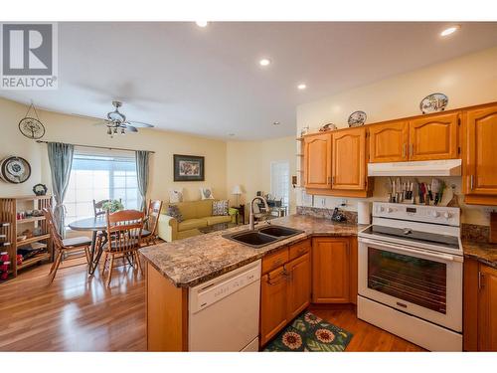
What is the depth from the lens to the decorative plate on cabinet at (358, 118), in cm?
248.8
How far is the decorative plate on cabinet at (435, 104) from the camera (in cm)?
200.6
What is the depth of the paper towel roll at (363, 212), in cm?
236.9
